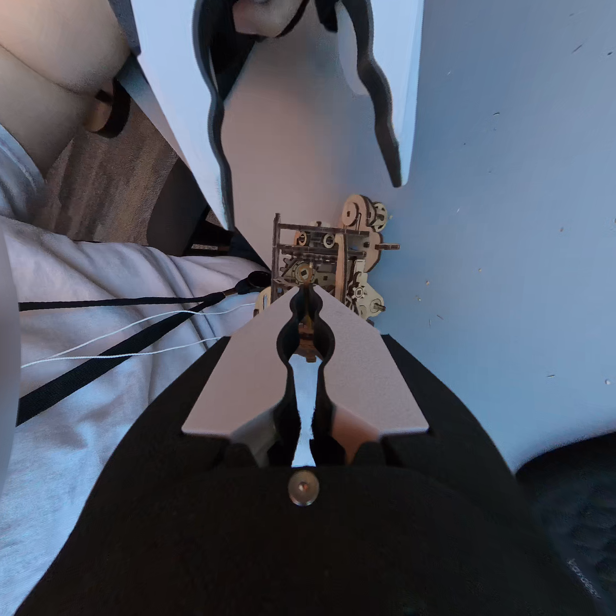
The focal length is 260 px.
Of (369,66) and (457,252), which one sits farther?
(457,252)

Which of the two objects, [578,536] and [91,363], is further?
[91,363]

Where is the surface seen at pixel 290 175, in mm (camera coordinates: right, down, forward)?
(-15, -111, 216)

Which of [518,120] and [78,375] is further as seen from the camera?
[78,375]

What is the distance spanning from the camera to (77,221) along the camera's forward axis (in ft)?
5.621

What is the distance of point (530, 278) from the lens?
0.520 feet

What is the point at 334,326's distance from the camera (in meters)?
0.100

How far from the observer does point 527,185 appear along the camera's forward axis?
15.1cm

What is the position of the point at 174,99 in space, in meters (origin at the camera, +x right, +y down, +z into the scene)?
(-0.049, -0.076, 0.094)

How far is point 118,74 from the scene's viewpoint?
279mm

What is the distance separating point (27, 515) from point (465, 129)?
14.00 inches

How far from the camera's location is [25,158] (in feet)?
0.833

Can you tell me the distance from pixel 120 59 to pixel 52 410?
325 mm

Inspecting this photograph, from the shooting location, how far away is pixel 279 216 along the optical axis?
153 mm

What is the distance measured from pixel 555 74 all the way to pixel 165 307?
1.078 feet

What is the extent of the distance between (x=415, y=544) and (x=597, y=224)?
0.626ft

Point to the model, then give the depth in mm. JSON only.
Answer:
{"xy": [326, 246], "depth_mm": 147}

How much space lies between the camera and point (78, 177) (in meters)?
1.608
